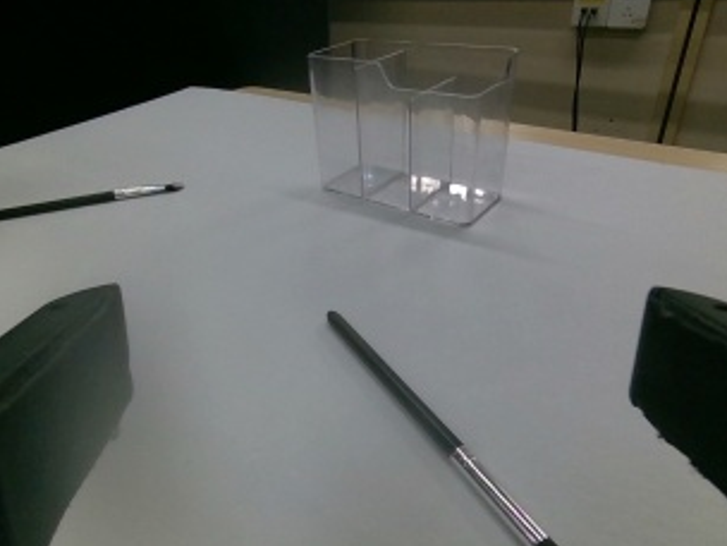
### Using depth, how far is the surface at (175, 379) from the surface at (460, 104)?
21.4cm

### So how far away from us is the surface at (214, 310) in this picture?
28.0cm

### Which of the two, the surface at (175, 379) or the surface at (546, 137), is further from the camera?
the surface at (546, 137)

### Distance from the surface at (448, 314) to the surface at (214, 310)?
12.5cm

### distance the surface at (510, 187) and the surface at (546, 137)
17.7cm

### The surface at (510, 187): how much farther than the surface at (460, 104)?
8.7cm

